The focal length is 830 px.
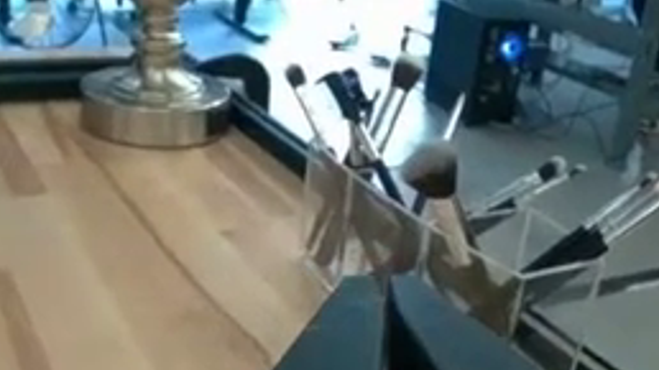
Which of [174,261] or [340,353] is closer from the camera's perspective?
[340,353]

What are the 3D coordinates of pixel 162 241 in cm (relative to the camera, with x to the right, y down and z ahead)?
(-10.4, 3.5, 51.5)

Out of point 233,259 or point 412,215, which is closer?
point 412,215

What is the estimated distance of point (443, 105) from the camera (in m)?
3.80

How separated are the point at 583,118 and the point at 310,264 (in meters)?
3.50

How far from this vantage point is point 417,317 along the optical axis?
0.299 feet

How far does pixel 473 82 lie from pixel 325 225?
3221mm

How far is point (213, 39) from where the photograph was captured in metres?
4.42

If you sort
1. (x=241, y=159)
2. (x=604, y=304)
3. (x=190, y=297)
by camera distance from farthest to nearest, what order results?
(x=604, y=304) > (x=241, y=159) > (x=190, y=297)

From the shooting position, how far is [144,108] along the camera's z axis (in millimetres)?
657

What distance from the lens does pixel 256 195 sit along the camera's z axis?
596mm

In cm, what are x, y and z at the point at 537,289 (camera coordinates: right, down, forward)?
(9.3, 4.7, 37.5)

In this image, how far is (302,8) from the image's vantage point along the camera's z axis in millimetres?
5115

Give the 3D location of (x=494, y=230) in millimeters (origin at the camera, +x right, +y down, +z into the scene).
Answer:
(85, 24, 432)

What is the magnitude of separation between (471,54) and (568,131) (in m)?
0.56

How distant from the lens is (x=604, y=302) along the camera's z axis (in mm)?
2280

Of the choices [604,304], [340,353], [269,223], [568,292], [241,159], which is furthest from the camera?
[604,304]

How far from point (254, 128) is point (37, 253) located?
26.5cm

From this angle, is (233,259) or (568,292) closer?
(568,292)

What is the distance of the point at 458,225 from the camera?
381mm

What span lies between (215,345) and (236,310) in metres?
0.04

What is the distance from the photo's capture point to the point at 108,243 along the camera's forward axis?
50.3 cm

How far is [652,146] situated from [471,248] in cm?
342.8
